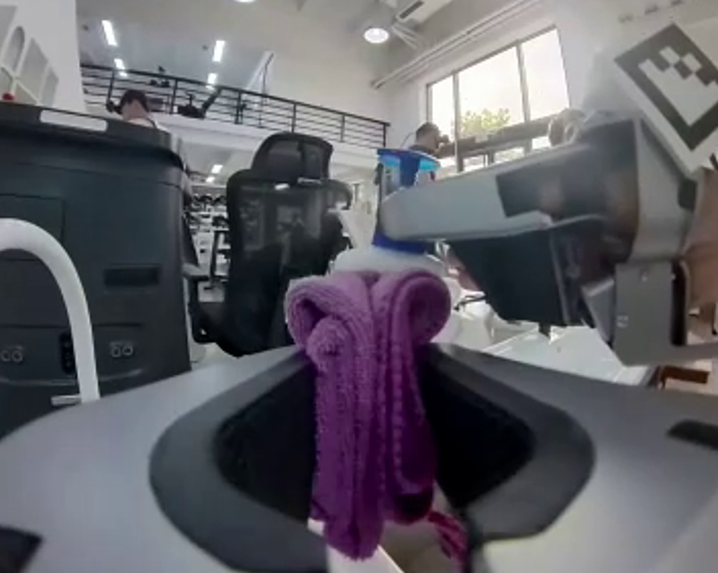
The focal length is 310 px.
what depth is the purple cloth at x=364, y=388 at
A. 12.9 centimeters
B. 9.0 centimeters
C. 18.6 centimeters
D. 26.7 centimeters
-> B
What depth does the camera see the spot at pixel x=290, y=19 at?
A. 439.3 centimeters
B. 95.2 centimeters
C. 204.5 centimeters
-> A
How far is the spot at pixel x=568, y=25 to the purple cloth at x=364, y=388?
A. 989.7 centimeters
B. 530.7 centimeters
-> B
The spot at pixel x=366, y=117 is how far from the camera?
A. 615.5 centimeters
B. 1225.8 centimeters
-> A
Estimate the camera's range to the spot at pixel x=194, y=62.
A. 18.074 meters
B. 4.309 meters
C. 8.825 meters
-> B
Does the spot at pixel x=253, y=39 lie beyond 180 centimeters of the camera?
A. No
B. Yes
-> B
